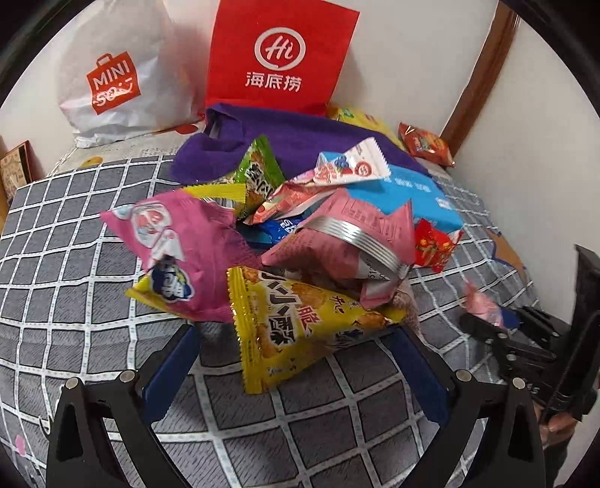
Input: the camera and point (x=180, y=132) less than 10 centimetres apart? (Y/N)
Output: N
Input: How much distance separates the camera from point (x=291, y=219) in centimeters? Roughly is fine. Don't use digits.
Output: nineteen centimetres
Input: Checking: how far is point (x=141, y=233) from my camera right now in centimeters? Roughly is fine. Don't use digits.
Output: ten centimetres
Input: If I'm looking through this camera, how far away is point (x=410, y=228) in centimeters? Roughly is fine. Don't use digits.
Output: twelve centimetres
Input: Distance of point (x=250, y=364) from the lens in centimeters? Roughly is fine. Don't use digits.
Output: eleven centimetres
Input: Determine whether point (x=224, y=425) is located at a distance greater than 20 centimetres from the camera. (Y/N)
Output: N
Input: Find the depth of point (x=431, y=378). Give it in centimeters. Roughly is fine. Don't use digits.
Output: seven centimetres
